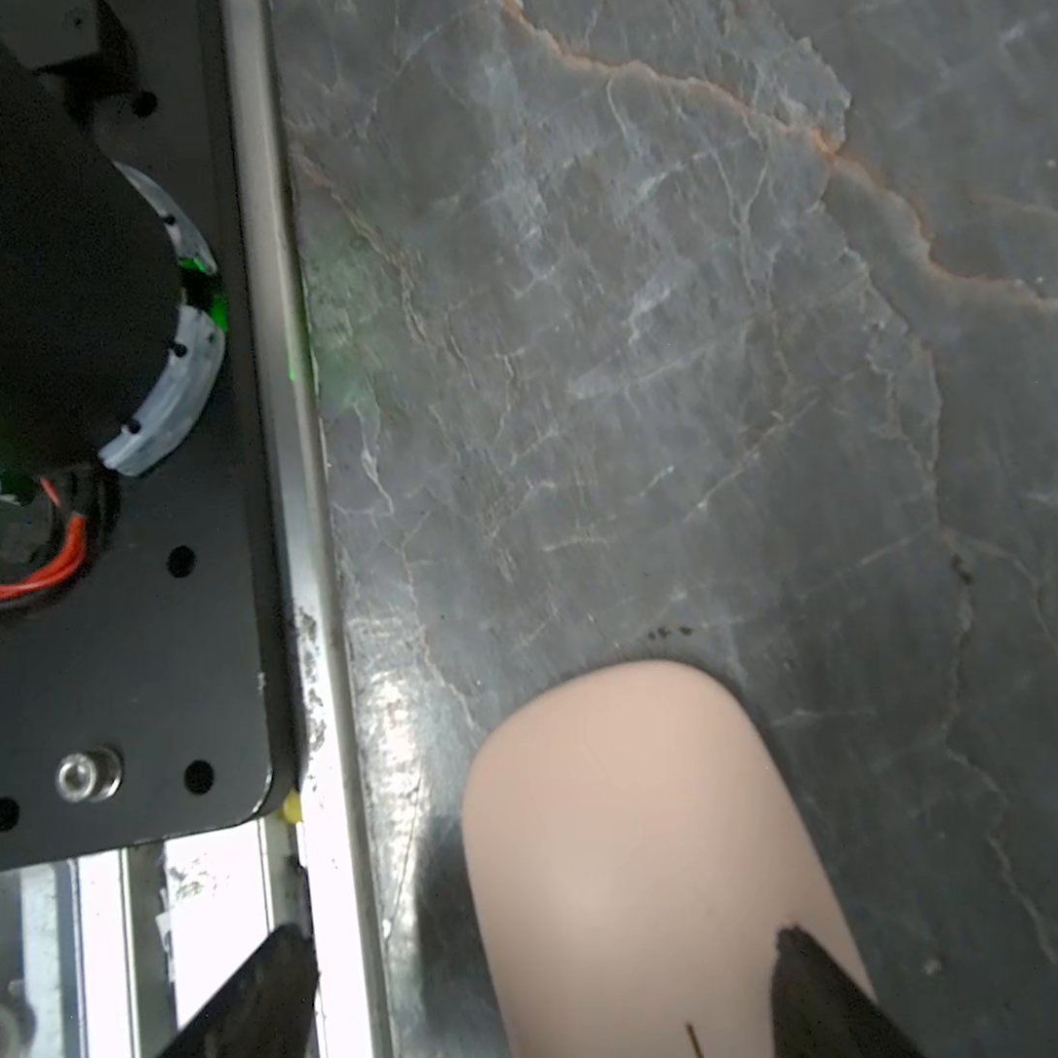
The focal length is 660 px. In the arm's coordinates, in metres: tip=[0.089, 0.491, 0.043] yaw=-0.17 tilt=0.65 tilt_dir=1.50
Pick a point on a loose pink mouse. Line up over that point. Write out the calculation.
Loose pink mouse: at (639, 807)
Where the gripper would land: (556, 934)
Gap right in the picture ≈ 0.013 m
Gap up in the picture ≈ 0.018 m
Picture right, in the arm's axes = (cos(yaw), sin(yaw)) = (cos(-0.17), sin(-0.17)) = (0.986, -0.169)
Picture up, in the arm's axes = (-sin(yaw), cos(yaw)) = (0.169, 0.986)
Move = gap right × picture right + gap up × picture up = 0.013 × (0.986, -0.169) + 0.018 × (0.169, 0.986) = (0.016, 0.016) m
Target = tip + move = (0.089, 0.491) + (0.016, 0.016) = (0.105, 0.507) m
Length of the move = √(0.016² + 0.016²) = 0.023 m
Lined up to begin with (within 0.02 m)? 0.023 ≥ 0.02, so no
